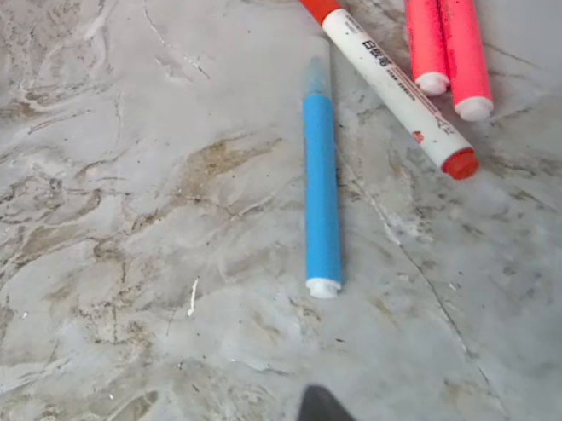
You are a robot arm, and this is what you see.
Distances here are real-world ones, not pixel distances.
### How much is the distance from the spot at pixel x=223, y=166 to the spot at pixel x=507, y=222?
135mm

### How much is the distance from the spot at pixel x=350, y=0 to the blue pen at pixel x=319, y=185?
117mm

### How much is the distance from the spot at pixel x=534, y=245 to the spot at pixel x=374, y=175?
68mm

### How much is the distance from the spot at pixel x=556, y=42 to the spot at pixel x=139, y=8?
246mm

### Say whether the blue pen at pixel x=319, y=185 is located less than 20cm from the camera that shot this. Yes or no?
no

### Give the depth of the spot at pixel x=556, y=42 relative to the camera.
318mm

